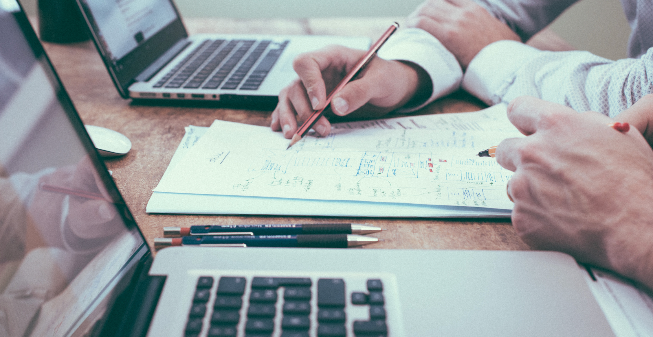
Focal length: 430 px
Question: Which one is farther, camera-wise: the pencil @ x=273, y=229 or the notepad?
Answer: Probably the notepad.

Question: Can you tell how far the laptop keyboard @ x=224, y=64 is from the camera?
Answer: I'd say 48.0 cm.

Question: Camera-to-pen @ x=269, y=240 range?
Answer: It's about 25.8 cm away.

